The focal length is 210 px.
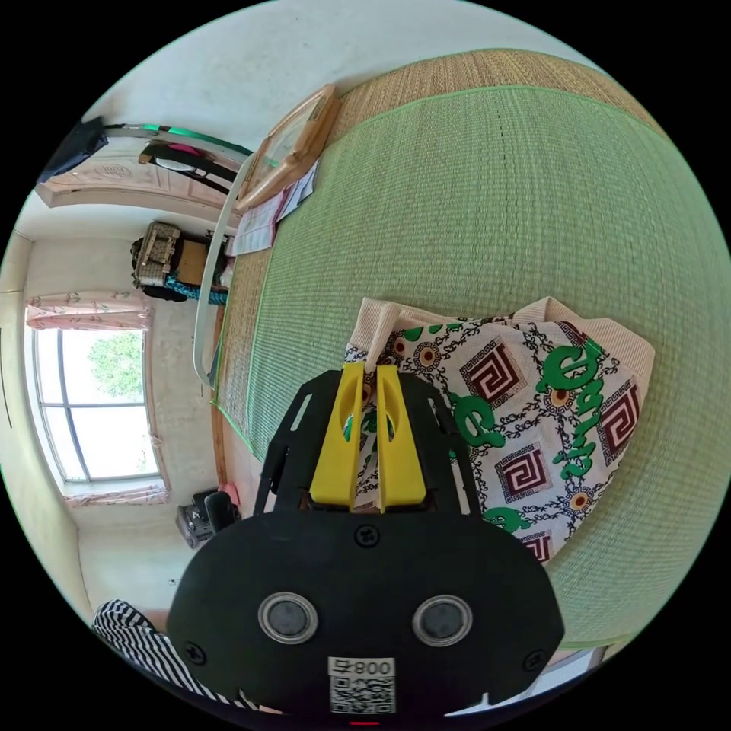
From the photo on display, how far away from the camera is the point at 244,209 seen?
20.24 inches

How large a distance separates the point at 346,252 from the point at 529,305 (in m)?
0.242

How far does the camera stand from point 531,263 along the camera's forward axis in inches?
5.36

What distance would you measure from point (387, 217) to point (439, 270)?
11.2cm

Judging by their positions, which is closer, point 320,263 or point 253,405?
point 320,263

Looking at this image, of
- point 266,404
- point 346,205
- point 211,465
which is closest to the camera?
point 346,205

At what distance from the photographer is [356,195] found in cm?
26.2

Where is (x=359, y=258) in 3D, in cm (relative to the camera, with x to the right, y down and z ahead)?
(-1.1, -14.9, 26.1)

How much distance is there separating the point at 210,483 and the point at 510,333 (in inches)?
169.01

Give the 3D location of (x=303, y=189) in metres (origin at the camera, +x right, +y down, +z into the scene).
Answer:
(-0.138, -0.390, 0.346)

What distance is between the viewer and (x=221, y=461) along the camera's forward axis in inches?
111.11

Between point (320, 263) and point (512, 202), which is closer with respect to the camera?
point (512, 202)

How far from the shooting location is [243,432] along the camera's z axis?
54.3 centimetres

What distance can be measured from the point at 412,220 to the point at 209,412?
3.542 meters

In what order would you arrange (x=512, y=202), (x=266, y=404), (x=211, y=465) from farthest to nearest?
(x=211, y=465), (x=266, y=404), (x=512, y=202)

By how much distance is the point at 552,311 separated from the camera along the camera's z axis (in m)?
0.126

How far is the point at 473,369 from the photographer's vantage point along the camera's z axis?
165 millimetres

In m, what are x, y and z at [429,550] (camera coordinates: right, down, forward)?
(0.016, 0.045, 0.041)

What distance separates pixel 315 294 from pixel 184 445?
3.568 metres

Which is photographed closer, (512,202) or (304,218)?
(512,202)

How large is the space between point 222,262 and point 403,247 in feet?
7.026

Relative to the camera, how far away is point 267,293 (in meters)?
0.450

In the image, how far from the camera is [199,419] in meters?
2.536
